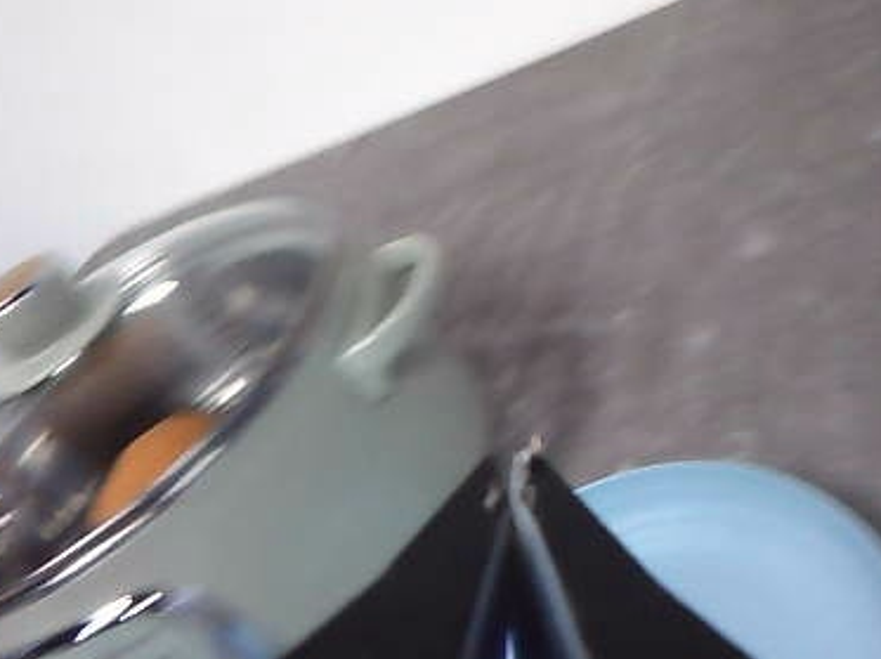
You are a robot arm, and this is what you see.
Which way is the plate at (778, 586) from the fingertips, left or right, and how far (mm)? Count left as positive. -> -89
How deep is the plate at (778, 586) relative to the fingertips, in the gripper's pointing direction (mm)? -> 179
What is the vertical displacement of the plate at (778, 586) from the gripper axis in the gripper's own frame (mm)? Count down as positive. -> +153
